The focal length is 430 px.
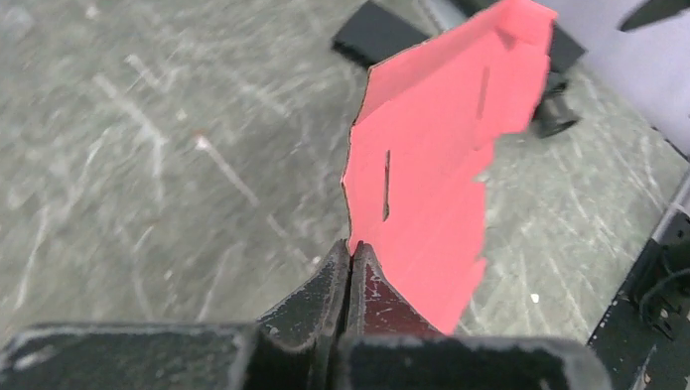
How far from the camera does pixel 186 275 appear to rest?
1.220 ft

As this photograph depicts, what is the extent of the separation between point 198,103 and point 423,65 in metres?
0.345

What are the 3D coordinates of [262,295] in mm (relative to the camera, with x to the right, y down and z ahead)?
(-72, 88, 381)

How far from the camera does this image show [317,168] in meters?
0.457

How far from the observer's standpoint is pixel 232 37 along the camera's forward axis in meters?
0.510

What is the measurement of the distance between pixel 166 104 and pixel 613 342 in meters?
0.542

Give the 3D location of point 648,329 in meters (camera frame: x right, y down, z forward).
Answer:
(0.354, 0.157, 0.471)

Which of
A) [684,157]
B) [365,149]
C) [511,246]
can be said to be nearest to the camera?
[365,149]

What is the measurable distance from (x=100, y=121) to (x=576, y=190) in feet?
1.824

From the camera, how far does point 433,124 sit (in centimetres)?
19.6

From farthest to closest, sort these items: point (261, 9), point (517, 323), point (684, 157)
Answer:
1. point (684, 157)
2. point (261, 9)
3. point (517, 323)

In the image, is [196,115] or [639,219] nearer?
[196,115]

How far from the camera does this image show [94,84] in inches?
17.05

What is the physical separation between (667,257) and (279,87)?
523mm

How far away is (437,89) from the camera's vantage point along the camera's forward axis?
18.6cm

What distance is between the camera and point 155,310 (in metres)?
0.353

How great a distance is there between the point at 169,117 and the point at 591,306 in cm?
50.1

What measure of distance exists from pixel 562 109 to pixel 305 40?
34.3 centimetres

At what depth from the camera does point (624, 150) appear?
61.8 cm

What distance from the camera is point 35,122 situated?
40.0cm

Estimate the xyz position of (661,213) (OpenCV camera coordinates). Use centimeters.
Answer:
(45.0, 2.7, 57.5)

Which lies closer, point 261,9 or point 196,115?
point 196,115

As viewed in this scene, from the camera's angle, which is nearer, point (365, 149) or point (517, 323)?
point (365, 149)
